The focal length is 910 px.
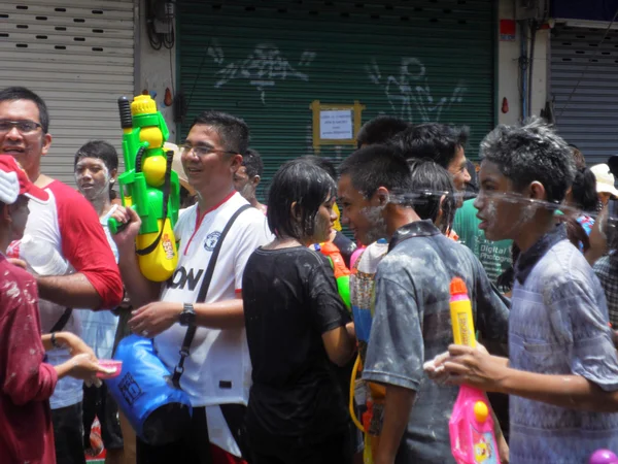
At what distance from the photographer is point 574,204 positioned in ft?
17.8

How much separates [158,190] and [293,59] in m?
6.28

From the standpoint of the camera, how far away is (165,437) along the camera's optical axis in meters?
3.89

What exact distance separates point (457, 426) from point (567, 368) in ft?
1.25

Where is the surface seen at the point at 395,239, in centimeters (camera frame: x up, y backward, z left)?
(-3, -329, -31)

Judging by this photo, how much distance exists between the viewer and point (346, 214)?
11.7ft

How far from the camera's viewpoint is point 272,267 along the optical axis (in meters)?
3.65

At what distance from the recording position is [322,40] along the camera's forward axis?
34.0 ft

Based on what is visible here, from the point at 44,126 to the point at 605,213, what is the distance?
2.59m

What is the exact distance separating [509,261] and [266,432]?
80.0 inches

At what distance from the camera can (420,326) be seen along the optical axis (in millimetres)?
3129

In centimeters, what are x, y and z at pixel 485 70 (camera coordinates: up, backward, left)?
(202, -1137, -221)

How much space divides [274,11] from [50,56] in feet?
8.33

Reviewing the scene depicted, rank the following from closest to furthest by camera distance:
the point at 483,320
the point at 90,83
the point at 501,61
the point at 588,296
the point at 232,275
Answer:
the point at 588,296, the point at 483,320, the point at 232,275, the point at 90,83, the point at 501,61

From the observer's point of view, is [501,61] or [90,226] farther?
[501,61]

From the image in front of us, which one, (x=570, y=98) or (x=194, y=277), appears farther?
(x=570, y=98)

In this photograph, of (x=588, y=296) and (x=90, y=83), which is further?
(x=90, y=83)

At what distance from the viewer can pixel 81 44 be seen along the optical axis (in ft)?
29.7

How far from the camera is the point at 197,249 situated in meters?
4.14

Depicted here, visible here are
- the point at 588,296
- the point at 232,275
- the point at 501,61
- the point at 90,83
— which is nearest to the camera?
the point at 588,296

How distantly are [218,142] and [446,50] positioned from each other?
289 inches

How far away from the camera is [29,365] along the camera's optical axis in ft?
9.63

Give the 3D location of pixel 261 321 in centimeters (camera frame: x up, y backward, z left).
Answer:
(-36, -366, 19)
